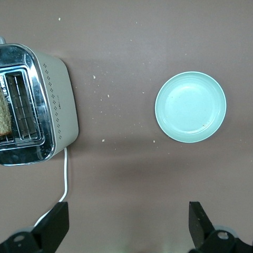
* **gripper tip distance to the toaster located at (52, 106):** 34.0 centimetres
